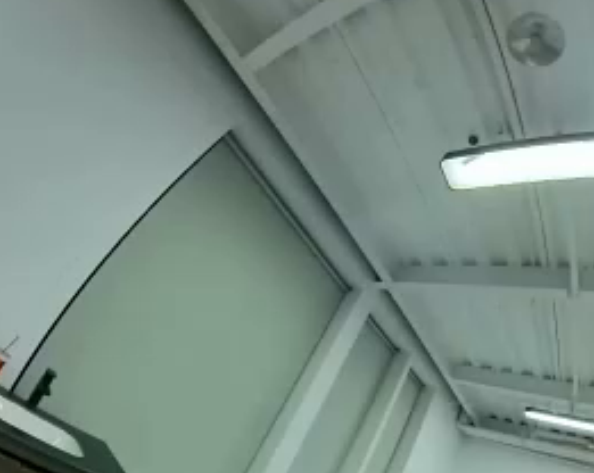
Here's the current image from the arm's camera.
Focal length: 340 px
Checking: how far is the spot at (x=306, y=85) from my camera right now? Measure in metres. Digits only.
2.01
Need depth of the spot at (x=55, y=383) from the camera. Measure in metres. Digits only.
1.42
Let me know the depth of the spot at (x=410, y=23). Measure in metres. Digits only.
1.44
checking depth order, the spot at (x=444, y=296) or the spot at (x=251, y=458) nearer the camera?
spot at (x=251, y=458)
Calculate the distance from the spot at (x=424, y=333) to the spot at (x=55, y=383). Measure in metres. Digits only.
2.87
